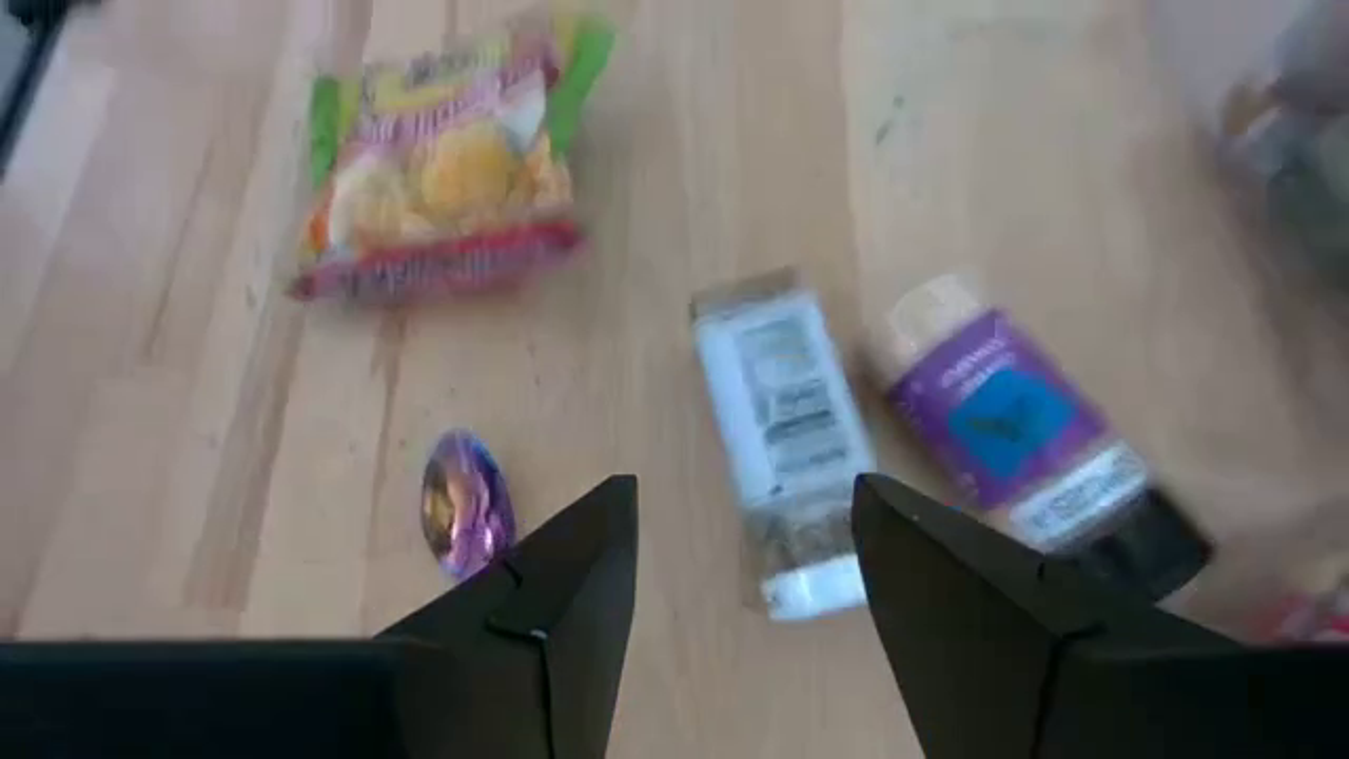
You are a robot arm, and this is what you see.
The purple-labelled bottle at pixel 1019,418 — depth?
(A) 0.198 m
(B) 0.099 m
A
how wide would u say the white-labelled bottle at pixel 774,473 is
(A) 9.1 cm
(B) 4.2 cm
B
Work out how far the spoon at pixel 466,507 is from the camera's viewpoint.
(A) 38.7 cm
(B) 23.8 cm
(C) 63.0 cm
B
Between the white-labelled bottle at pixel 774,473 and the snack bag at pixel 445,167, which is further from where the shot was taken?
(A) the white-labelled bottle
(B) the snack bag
B
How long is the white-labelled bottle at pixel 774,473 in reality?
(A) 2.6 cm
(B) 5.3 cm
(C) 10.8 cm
C
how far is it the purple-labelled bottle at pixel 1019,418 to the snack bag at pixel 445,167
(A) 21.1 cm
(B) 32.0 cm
A
